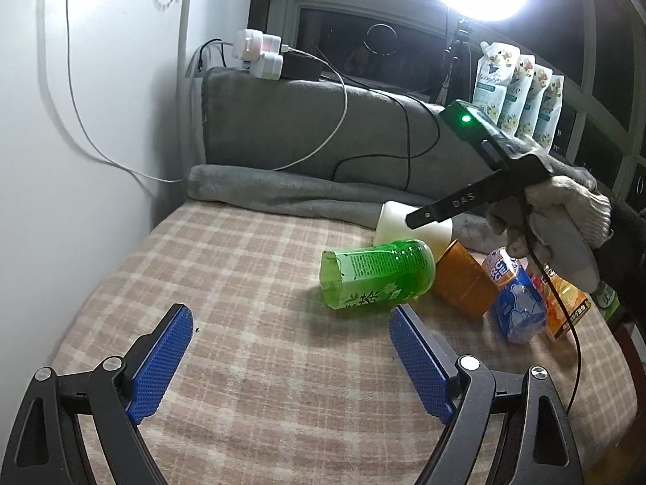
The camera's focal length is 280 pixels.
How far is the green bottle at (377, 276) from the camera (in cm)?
28.0
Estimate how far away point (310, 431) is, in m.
0.17
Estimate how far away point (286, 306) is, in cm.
27.1
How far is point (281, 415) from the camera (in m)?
0.17
